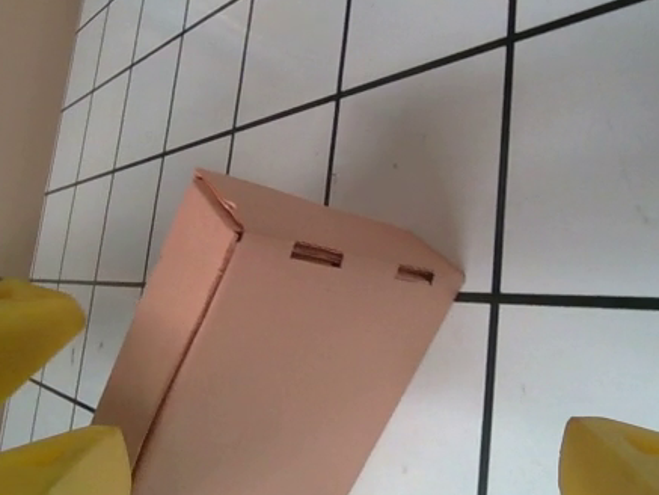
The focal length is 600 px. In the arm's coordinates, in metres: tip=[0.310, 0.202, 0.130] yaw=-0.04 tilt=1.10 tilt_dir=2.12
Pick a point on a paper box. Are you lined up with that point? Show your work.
Paper box: at (284, 379)
Spot straight below the gripper: (654, 452)
Error right in the picture ≈ -0.084 m
Error up in the picture ≈ 0.025 m
Picture right, in the arm's axes = (cos(yaw), sin(yaw)) = (cos(-0.04), sin(-0.04)) = (0.999, -0.040)
Picture up, in the arm's axes = (-sin(yaw), cos(yaw)) = (0.040, 0.999)
Move = error right × picture right + error up × picture up = -0.084 × (0.999, -0.040) + 0.025 × (0.040, 0.999) = (-0.083, 0.028) m
Goal = tip + move = (0.310, 0.202) + (-0.083, 0.028) = (0.227, 0.230) m
Length of the move = √((-0.083)² + 0.028²) = 0.088 m
Lined up (within 0.02 m)? 0.088 ≥ 0.02, so no
